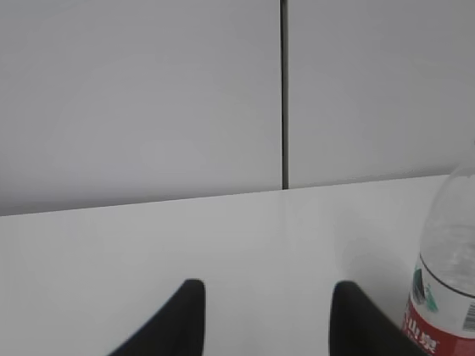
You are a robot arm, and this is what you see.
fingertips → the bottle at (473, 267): 15.8 cm
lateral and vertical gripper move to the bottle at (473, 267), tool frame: 11.2 cm right and 5.0 cm down
